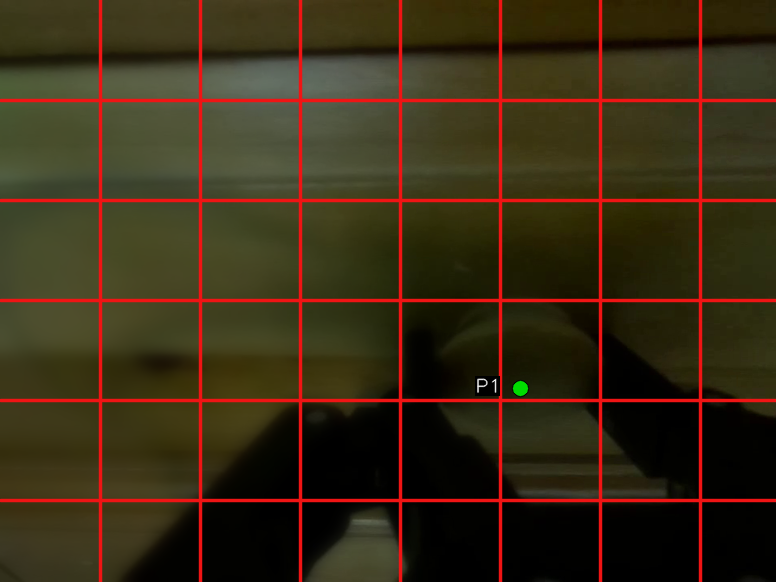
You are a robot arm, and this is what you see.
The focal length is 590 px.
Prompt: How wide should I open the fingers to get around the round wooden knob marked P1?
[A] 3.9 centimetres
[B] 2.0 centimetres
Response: [A] 3.9 centimetres

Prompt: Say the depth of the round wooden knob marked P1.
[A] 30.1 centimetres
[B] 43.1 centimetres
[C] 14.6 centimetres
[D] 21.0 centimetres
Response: [C] 14.6 centimetres

